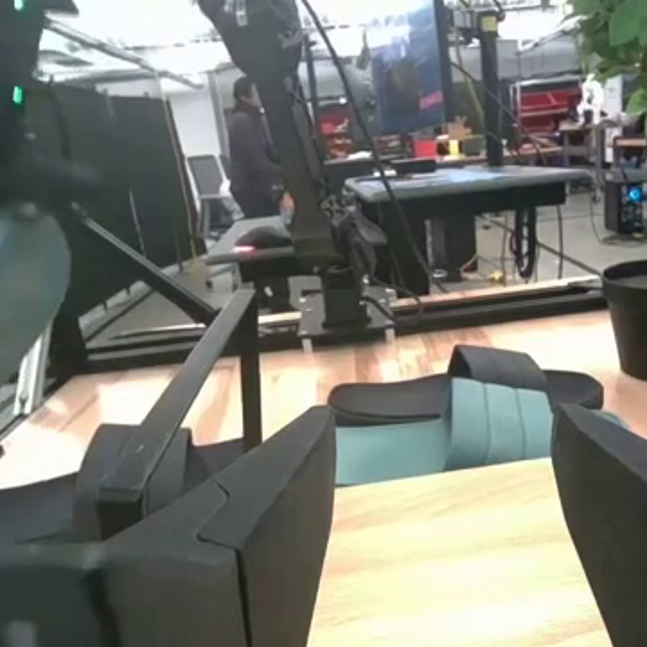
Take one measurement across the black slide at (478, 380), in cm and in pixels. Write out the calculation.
Real size ≈ 23.2 cm
Edges: (332, 392), (577, 373)
Size in the image = √((577 − 332)² + (392 − 373)²) = 246 px
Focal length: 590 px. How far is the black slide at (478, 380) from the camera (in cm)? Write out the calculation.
Depth = focal length × real size / size in the image = 590 × 23.2 / 246 = 55.6 cm
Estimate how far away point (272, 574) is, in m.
0.07
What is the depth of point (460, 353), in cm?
52.8
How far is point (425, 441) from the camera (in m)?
0.45
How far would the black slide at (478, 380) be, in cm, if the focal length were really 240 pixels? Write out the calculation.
Depth = focal length × real size / size in the image = 240 × 23.2 / 246 = 22.6 cm
